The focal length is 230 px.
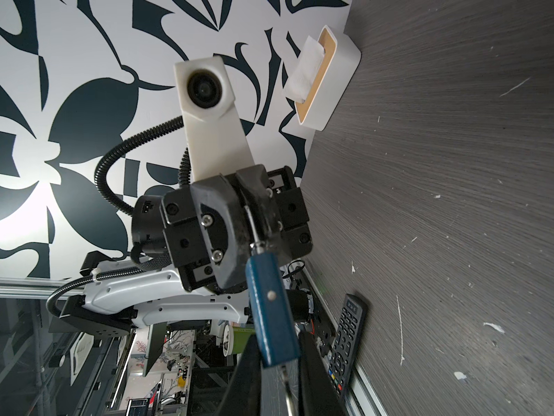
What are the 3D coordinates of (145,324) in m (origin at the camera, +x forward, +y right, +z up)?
(0.396, -0.223, -0.186)

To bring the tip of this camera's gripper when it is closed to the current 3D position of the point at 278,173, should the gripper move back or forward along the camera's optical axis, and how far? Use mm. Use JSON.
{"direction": "forward", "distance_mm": 96}

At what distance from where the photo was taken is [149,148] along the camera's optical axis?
605mm

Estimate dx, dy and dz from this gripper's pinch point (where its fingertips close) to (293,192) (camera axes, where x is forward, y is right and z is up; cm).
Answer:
(8.6, 1.2, 6.3)

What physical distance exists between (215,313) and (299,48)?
627mm

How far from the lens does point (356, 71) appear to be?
1.602 feet

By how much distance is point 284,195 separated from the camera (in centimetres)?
17.8

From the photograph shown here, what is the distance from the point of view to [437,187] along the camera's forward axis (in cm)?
28.2

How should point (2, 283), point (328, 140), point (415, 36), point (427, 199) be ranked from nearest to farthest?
point (427, 199) → point (415, 36) → point (328, 140) → point (2, 283)

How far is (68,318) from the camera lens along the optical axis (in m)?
0.315

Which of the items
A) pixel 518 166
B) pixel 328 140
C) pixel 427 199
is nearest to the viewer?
pixel 518 166

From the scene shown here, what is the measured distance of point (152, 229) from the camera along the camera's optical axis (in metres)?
0.217

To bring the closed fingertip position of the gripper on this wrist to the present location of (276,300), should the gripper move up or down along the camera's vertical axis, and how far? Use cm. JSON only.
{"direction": "up", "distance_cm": 2.1}

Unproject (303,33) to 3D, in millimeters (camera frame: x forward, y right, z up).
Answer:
(609, 68, 423)

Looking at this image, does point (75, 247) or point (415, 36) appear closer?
point (415, 36)

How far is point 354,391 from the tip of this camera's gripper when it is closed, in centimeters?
35.3

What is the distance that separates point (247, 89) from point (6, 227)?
0.685m

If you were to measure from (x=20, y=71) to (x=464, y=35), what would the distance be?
31.15 inches

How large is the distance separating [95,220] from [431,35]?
80.8 cm

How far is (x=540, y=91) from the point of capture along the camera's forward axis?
8.10 inches

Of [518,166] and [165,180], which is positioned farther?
[165,180]

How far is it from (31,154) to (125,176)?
0.625ft

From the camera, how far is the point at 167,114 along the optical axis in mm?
591

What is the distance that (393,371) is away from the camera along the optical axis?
0.298 meters

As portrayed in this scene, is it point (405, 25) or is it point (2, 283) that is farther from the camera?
point (2, 283)

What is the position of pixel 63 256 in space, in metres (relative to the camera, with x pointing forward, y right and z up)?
(0.643, -0.585, -0.124)

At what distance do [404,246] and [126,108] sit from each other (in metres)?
0.647
